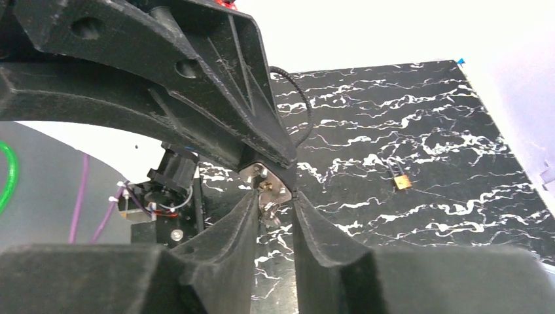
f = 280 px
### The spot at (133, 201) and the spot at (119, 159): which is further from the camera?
Farther: the spot at (133, 201)

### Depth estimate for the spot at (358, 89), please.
Roughly 68.8 cm from the viewpoint.

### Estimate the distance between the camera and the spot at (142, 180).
I'd estimate 38.8 cm.

